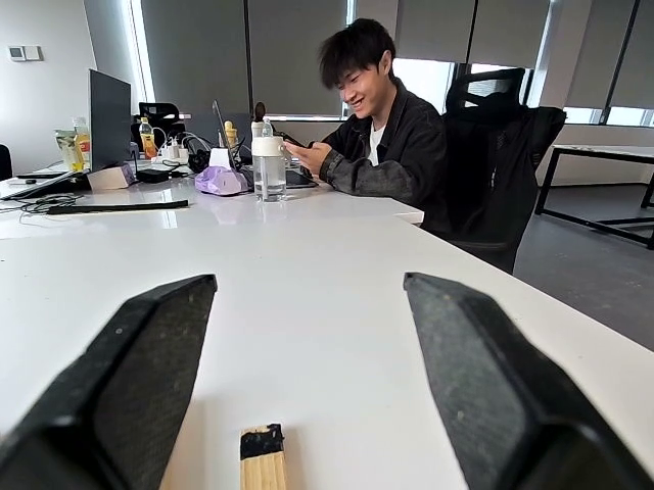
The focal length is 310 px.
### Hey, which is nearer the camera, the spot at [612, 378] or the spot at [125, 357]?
spot at [125, 357]

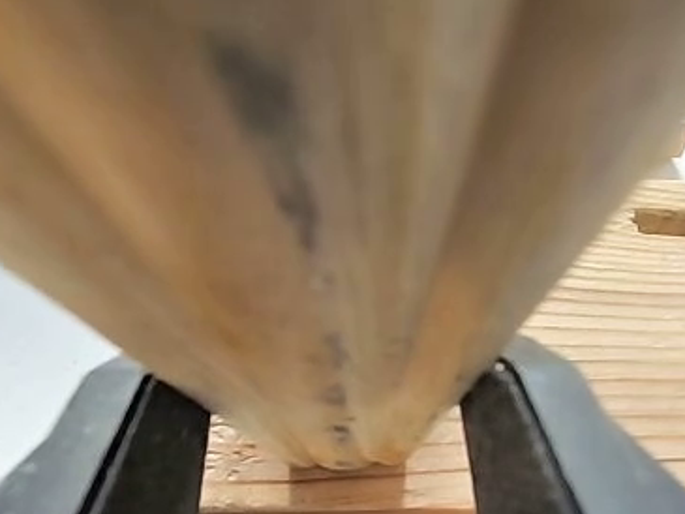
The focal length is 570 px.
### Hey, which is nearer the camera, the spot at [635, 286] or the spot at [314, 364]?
spot at [314, 364]

